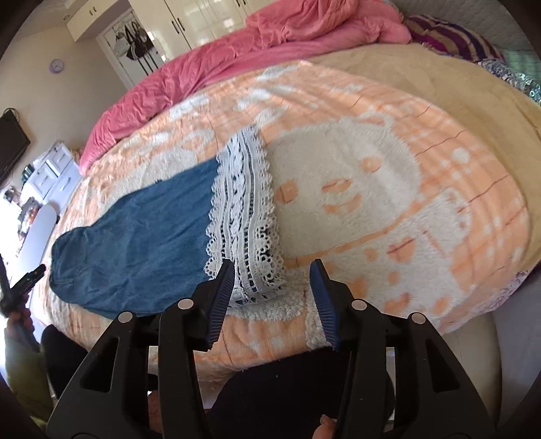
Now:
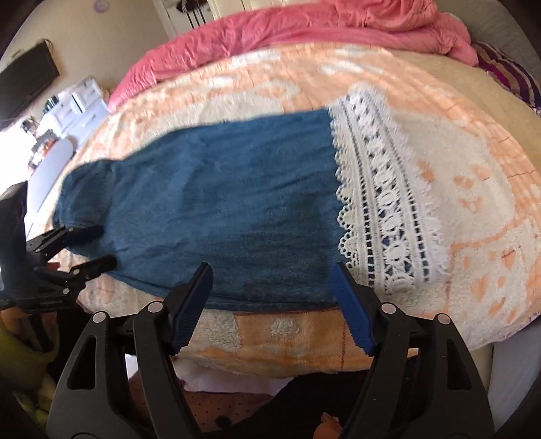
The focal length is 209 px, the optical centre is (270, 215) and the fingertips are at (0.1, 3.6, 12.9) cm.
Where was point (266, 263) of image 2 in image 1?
[167, 287]
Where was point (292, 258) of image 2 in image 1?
[181, 281]
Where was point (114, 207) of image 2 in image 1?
[89, 263]
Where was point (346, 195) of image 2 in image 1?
[211, 231]
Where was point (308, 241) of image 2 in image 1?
[189, 268]
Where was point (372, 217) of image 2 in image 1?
[227, 245]
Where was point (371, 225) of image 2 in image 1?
[225, 250]
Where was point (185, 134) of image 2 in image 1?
[130, 200]
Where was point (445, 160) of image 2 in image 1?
[320, 168]
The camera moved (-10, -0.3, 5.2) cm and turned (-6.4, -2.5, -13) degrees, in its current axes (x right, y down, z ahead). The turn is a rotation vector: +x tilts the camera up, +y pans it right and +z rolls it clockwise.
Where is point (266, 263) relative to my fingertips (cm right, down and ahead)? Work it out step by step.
Match in image 1: (167, 287)
Lens distortion: too large to triangulate
Depth by eye ≈ 13.6 cm
Right of the camera = (x - centre x) × depth / focal length = (266 - 270) × 13.6 / 209 = -0.3 cm
Down from the camera = (y - centre y) × depth / focal length = (263 - 215) × 13.6 / 209 = 3.1 cm
From the fingertips = (right, down, depth) - fingertips = (-0.3, 3.1, 13.6) - (0.1, 3.6, 12.9) = (-0.4, -0.5, 0.7) cm
Between the fingers? maybe
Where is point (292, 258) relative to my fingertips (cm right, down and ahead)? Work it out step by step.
Match in image 1: (181, 281)
Lens distortion: too large to triangulate
Depth by eye ≈ 13.3 cm
Right of the camera = (x - centre x) × depth / focal length = (292 - 270) × 13.3 / 209 = 1.4 cm
Down from the camera = (y - centre y) × depth / focal length = (258 - 215) × 13.3 / 209 = 2.7 cm
From the fingertips = (right, down, depth) - fingertips = (1.4, 2.7, 13.3) - (0.1, 3.6, 12.9) = (1.3, -0.9, 0.4) cm
Between the fingers? maybe
